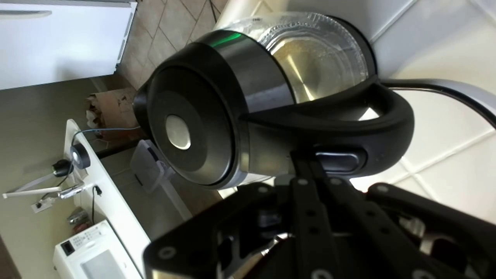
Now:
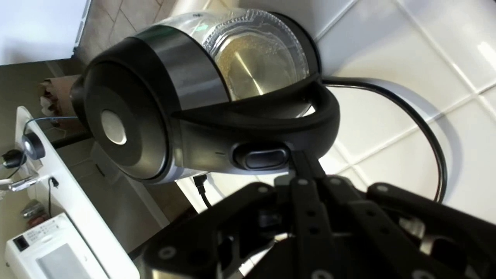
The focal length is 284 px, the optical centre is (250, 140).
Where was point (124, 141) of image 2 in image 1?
[188, 145]
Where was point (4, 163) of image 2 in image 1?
[54, 172]
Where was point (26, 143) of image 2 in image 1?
[74, 153]
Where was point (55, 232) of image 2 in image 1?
[97, 238]
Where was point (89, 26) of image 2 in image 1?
[130, 44]
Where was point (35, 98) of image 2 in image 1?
[81, 111]
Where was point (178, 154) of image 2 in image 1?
[244, 158]
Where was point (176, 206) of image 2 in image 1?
hidden
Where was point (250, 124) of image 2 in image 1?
[323, 126]
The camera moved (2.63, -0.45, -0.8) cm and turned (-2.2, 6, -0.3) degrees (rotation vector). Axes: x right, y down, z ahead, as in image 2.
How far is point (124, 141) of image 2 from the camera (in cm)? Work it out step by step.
Same point in image 1: (188, 145)
Lens distortion: small
With the camera's turn undone = (188, 145) rotated by (2.2, -6, 0.3) degrees = (156, 134)
Disparity in x = 156 - 124 = 32 px
Pixels from centre = 156 - 250 = -94 px
Depth = (focal length * move right - pixels from centre * move ahead) / disparity = (284 * 2.63 - (-94) * (-0.8)) / 32 = (746.92 - 75.2) / 32 = 671.72 / 32 = 21.0 cm
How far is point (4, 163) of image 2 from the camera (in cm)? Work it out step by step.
Same point in image 1: (54, 172)
Lens distortion: small
With the camera's turn undone = (54, 172) rotated by (2.2, -6, 0.3) degrees = (7, 162)
Disparity in x = 7 - 4 = 3 px, too small to triangulate
Depth: about 175.0 cm
